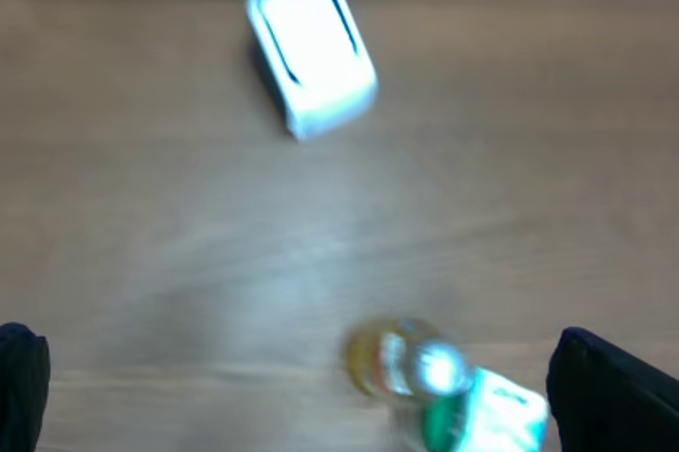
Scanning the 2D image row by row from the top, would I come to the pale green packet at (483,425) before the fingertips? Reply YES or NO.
NO
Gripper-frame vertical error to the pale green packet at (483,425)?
9.6 in down
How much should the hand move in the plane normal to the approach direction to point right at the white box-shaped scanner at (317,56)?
1.2 in to the right and 1.8 in down
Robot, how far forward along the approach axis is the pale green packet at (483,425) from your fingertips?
roughly 6.9 in
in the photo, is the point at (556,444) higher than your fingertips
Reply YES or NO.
NO
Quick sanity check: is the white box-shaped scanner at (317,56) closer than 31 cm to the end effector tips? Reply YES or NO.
NO
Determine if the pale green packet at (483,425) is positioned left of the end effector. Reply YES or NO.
NO
